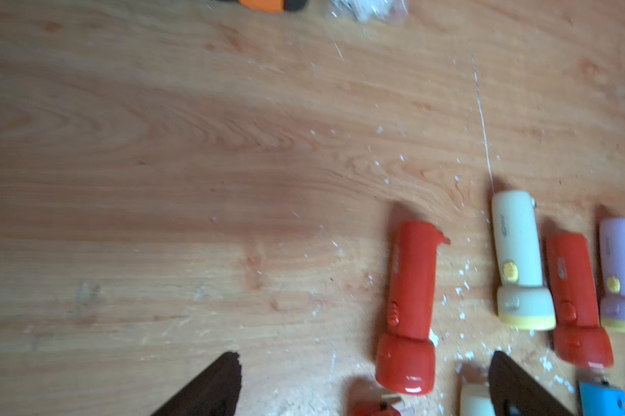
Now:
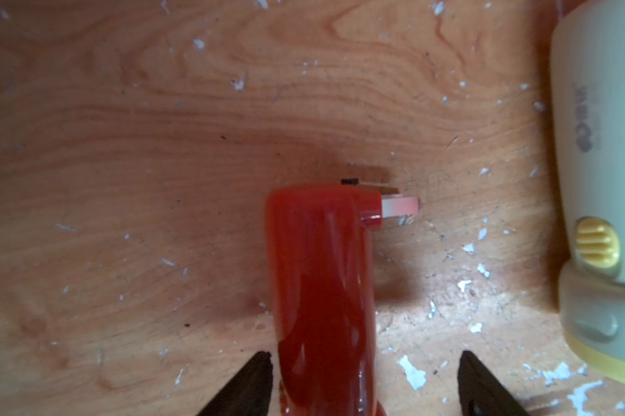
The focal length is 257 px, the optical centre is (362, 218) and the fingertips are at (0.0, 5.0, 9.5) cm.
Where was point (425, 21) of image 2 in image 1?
[452, 180]
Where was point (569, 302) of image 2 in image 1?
[502, 298]
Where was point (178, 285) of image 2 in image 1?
[335, 256]
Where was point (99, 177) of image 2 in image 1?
[320, 197]
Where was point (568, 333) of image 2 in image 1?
[502, 313]
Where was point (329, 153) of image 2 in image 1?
[413, 215]
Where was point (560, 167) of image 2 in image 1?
[496, 243]
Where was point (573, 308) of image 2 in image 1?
[504, 300]
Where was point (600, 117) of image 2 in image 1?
[509, 225]
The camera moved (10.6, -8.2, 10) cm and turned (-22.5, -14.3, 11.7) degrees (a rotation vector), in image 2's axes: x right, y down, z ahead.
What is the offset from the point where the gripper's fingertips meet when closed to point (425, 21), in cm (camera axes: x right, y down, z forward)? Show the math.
Match in image 1: (452, 180)
Lens distortion: small
With the camera's turn undone = (452, 180) rotated by (22.5, 14.3, -11.7) degrees = (533, 16)
Disparity in x = 533 - 425 = 108 px
Pixels from centre = 533 - 362 = 171 px
Depth = (focal length * move right - pixels from centre * move ahead) / disparity = (257 * 10.6 - 171 * 10) / 108 = (2724.2 - 1710) / 108 = 1014.2 / 108 = 9.4 cm
Right of the camera ~ 2.3 cm
Down from the camera ~ -6.7 cm
From the fingertips = (right, down, depth) - fingertips = (2.3, -6.7, 9.4) - (0.0, 5.0, 9.5) = (2.3, -11.7, -0.1) cm
If I closed now, would that point be between the fingertips? no
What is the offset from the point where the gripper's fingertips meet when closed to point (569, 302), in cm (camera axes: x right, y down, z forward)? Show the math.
Match in image 1: (502, 298)
Lens distortion: small
With the camera's turn undone = (502, 298) rotated by (22.5, 14.3, -11.7) degrees = (601, 158)
Disparity in y = 158 - 302 = -144 px
Pixels from centre = 158 - 218 = -60 px
Depth = (focal length * move down - pixels from centre * move ahead) / disparity = (257 * (-8.2) - (-60) * 10) / (-144) = (-2107.4 - (-600)) / (-144) = -1507.4 / (-144) = 10.5 cm
Right of the camera ~ 8.5 cm
Down from the camera ~ 3.2 cm
From the fingertips = (right, down, depth) - fingertips = (8.5, 3.2, 10.5) - (0.0, 5.0, 9.5) = (8.5, -1.8, 1.0) cm
If I closed now, would that point be between the fingertips? no
